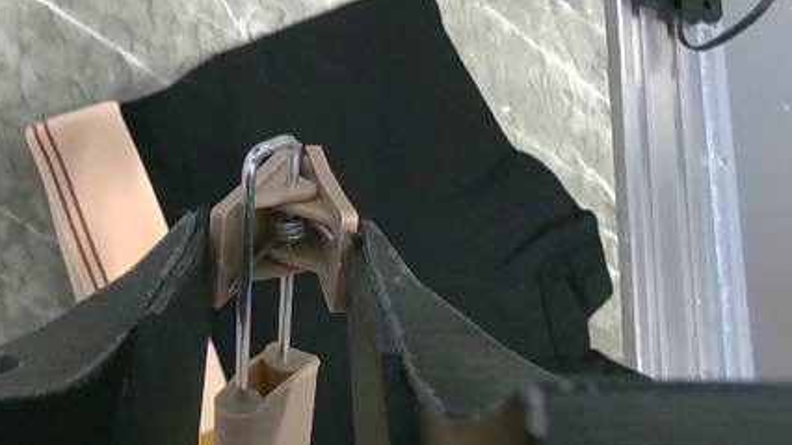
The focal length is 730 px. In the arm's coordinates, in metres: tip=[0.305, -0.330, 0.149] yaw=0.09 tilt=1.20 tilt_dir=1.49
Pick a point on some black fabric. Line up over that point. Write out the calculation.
Black fabric: pixel (367, 79)
Spot straight below the gripper: (284, 234)
Offset right in the picture ≈ 0.090 m
Offset up in the picture ≈ 0.096 m
Picture right, in the arm's axes = (cos(yaw), sin(yaw)) = (cos(0.09), sin(0.09)) = (0.996, 0.090)
Picture up, in the arm's axes = (-sin(yaw), cos(yaw)) = (-0.090, 0.996)
Move = offset right × picture right + offset up × picture up = 0.090 × (0.996, 0.090) + 0.096 × (-0.090, 0.996) = (0.081, 0.104) m
Goal = tip + move = (0.305, -0.330) + (0.081, 0.104) = (0.386, -0.226) m
Length of the move = √(0.081² + 0.104²) = 0.132 m
Lined up before moving (within 0.02 m)? 0.132 ≥ 0.02, so no
